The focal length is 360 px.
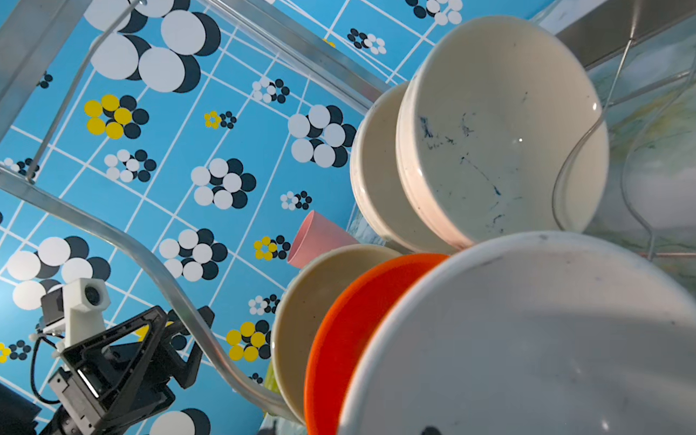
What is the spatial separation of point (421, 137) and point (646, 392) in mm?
115

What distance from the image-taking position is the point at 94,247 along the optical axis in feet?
2.12

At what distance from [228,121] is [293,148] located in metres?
0.14

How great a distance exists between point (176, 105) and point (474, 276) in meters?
0.74

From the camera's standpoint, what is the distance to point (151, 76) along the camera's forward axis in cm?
68.8

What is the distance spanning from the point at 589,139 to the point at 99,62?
775mm

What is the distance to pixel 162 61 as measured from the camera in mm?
696

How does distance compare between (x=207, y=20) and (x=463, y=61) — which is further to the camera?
(x=207, y=20)

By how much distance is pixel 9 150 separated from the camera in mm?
613

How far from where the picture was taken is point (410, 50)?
0.63 m

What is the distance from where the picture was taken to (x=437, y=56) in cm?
17.5

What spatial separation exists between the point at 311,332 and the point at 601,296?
153 millimetres

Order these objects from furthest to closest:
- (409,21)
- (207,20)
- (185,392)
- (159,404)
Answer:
(207,20) → (185,392) → (409,21) → (159,404)

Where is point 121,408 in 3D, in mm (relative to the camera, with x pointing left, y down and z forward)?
(185, 146, 279)

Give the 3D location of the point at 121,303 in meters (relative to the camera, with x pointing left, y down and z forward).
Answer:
(0.425, 0.151, 0.653)

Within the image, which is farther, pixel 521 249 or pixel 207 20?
pixel 207 20

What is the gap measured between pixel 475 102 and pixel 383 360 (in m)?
0.16

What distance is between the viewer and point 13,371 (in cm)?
59.7

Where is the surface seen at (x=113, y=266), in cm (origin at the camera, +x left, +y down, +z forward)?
(43.7, 8.5, 65.2)

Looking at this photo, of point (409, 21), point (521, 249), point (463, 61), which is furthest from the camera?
point (409, 21)

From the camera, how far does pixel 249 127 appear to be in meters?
0.74

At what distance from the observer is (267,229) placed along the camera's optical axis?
74.0 centimetres

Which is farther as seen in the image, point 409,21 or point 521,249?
point 409,21
